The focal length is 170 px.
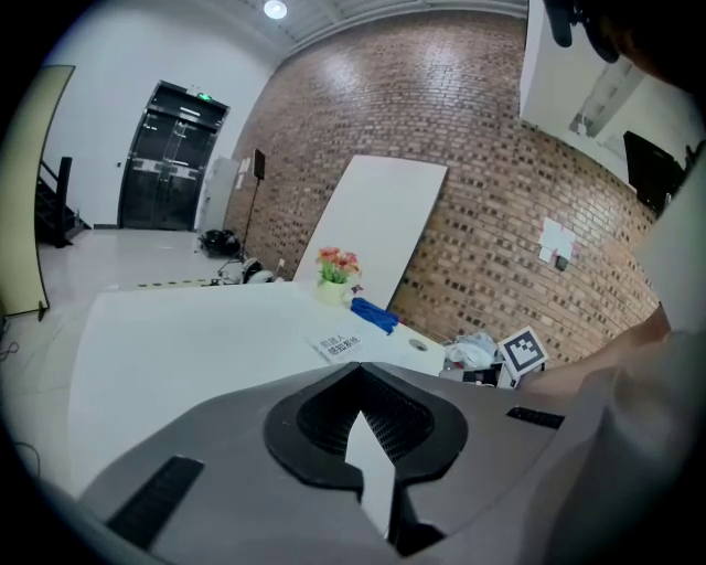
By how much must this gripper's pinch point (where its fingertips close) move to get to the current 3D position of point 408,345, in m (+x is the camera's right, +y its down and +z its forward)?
(0.151, 0.145, 0.367)

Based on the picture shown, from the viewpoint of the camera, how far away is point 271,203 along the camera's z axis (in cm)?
214.1

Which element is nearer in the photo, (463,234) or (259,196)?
(463,234)

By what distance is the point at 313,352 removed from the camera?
33.2cm

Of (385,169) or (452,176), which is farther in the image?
(385,169)

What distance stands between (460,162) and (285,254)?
2086 millimetres

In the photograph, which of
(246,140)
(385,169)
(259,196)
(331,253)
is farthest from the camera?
(246,140)

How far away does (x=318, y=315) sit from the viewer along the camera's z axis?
480mm

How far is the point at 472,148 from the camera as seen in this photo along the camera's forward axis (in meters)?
0.97

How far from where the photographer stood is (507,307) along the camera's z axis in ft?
3.17

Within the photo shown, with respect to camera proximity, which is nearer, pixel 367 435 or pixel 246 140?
pixel 367 435

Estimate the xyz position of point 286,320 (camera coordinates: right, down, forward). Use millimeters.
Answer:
(-179, 101, 400)

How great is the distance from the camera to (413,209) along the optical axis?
1.11 meters

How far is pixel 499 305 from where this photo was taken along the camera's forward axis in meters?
1.00

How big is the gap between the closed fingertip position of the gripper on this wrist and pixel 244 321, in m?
0.35

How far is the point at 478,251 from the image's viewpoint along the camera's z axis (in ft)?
3.46

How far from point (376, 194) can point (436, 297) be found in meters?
0.94

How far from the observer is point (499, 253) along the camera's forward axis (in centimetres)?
98.2

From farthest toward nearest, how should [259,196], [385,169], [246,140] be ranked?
[246,140]
[259,196]
[385,169]

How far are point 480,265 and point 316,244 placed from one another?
1329mm

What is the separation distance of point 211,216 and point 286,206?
241.5 cm

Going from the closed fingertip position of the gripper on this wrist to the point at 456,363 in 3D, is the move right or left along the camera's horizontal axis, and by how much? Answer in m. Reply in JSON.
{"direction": "right", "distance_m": 0.628}

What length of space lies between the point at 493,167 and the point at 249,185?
11.427ft

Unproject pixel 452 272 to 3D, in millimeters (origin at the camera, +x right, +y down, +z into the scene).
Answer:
(726, -67, 1157)

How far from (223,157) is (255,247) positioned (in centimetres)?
238.3

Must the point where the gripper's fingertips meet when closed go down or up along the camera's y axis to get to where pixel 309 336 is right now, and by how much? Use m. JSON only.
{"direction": "down", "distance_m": 0.078}

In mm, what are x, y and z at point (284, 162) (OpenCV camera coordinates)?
(-1045, -1706, 2001)
